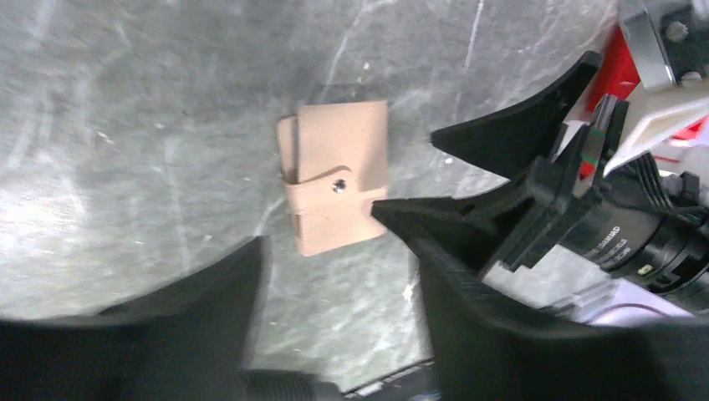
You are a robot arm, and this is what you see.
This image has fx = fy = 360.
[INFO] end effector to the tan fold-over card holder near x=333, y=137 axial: 11 cm.
